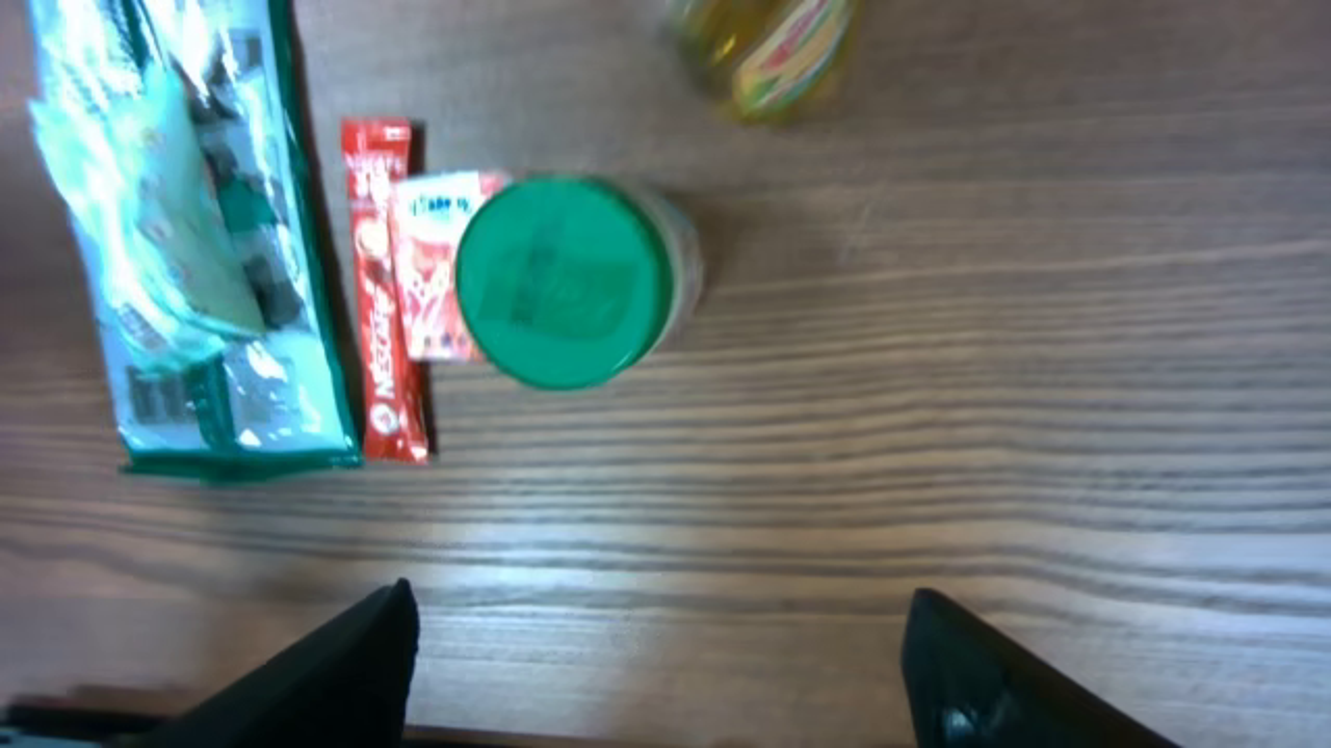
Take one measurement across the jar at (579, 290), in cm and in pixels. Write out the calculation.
True span ≈ 6.2 cm
Opposite edges: (579, 177), (579, 387)
Apparent span = 387 - 177 = 210 px
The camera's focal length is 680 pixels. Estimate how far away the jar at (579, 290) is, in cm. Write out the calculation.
Depth = focal length · true span / apparent span = 680 · 6.2 / 210 = 20.1 cm
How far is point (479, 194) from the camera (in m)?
0.264
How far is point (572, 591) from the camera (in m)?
0.325
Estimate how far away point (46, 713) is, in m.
0.437
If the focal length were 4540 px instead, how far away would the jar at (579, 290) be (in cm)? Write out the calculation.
Depth = focal length · true span / apparent span = 4540 · 6.2 / 210 = 134.0 cm
